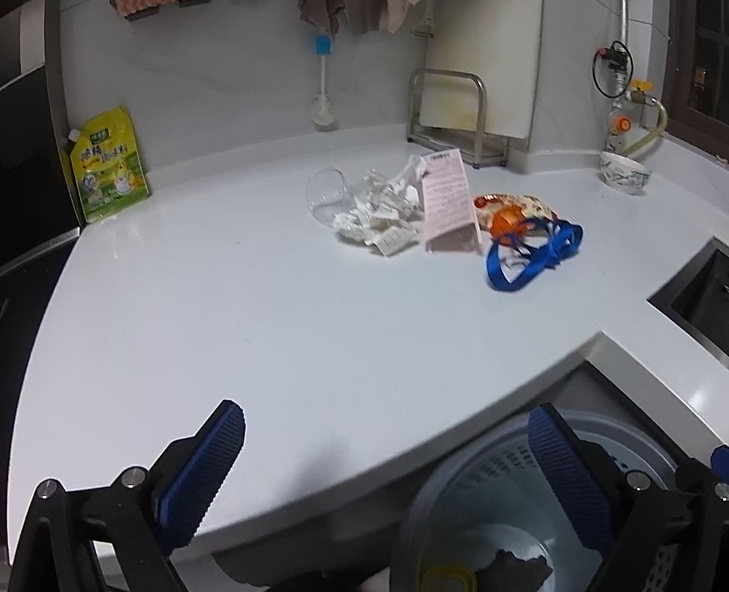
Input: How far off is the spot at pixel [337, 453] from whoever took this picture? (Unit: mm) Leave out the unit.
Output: 180
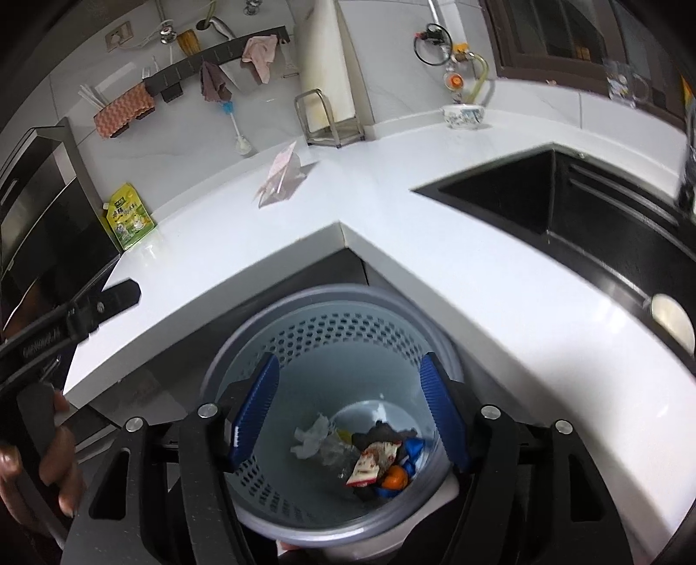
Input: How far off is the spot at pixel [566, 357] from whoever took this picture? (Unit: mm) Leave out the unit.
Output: 114
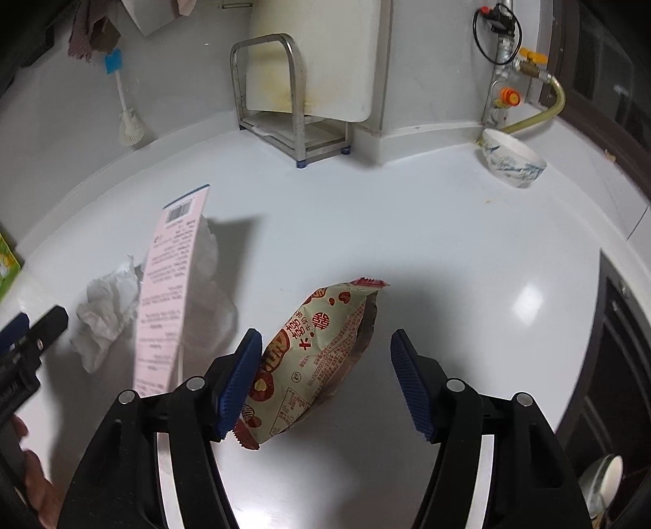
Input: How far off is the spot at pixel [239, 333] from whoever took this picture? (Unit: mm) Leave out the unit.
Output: 158
